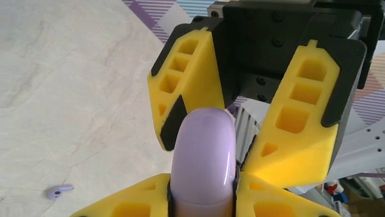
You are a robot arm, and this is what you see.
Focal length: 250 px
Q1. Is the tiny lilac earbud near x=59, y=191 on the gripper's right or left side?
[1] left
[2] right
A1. 1

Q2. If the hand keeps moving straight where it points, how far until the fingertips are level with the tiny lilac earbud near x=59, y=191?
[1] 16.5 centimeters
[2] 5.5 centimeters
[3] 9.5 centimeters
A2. 1

